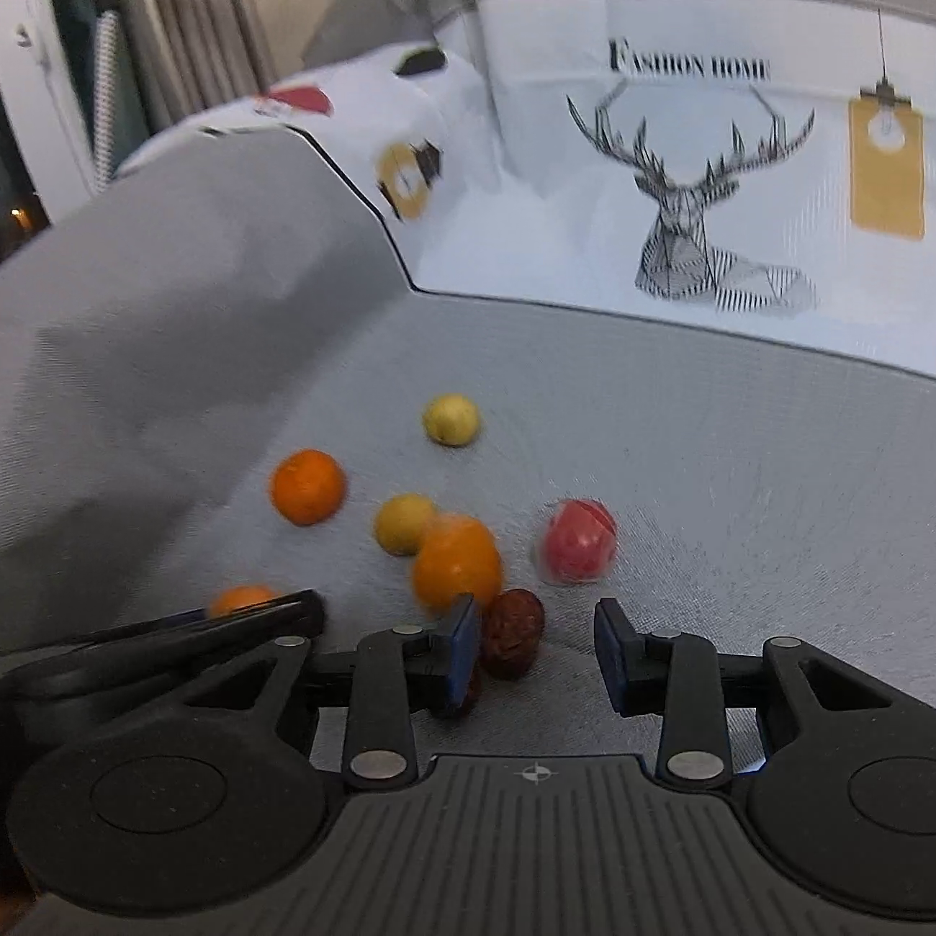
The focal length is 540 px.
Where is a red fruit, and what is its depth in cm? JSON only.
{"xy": [577, 551], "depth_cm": 19.6}
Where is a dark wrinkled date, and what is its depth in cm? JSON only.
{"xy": [513, 622], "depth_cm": 18.6}
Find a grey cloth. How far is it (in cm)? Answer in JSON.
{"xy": [228, 313], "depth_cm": 23.2}
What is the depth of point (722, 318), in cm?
30.5
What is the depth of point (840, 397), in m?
0.254
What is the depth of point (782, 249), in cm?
32.2
